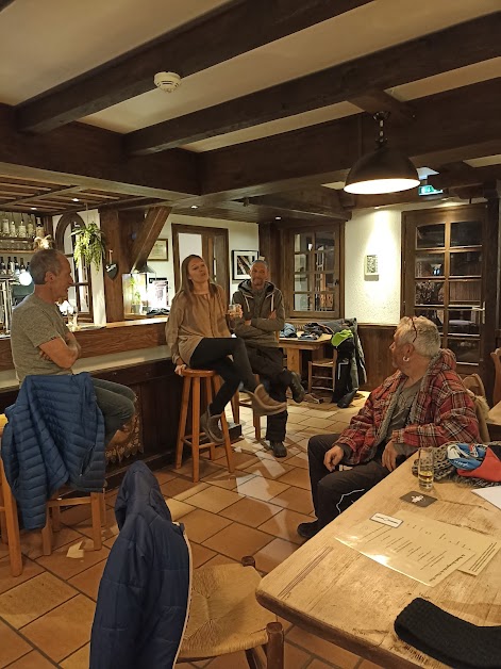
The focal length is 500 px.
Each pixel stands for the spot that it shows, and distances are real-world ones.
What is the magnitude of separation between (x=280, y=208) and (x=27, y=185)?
95.8 inches

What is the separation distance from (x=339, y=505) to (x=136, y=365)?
1918 millimetres

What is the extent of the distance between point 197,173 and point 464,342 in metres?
3.53

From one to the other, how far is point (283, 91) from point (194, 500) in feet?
8.10

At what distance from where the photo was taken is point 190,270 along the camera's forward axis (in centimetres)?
364

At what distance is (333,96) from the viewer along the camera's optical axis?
2.39 metres

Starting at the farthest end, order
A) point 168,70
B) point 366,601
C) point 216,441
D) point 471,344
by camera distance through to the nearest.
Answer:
point 471,344 > point 216,441 > point 168,70 > point 366,601

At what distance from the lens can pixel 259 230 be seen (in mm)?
7105

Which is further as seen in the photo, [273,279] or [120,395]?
[273,279]

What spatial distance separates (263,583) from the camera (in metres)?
1.16

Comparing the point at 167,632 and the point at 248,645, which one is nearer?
the point at 167,632

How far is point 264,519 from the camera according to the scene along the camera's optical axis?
2.96 metres

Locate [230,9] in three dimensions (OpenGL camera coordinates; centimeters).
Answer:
(-7, 117, -181)

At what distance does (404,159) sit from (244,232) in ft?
16.1

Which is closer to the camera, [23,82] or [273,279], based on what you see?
[23,82]

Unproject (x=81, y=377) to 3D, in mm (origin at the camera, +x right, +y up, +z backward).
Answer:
(-826, -210, -2455)

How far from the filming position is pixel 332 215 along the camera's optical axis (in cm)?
591

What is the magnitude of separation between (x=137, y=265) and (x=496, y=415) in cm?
362

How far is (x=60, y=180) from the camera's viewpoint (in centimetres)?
327

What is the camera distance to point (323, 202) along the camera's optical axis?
5.74m

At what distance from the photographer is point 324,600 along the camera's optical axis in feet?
3.57

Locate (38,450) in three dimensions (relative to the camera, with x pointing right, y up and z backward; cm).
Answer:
(-102, -56, -242)

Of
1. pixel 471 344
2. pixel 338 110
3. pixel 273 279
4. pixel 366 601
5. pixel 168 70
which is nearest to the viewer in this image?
pixel 366 601
